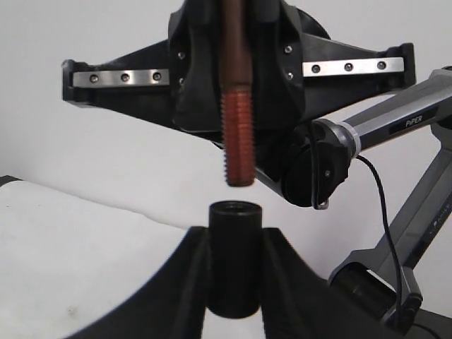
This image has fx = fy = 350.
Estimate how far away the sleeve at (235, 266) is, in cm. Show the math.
Physical size: about 3.5 cm
Endpoints: (235, 201), (235, 318)
Apparent size = 318 - 201 = 117 px
Distance from the camera = focal length * physical size / apparent size = 350 * 3.5 / 117 = 10.5 cm
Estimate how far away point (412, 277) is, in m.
0.420
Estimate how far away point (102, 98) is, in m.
0.175
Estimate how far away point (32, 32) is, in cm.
66.2
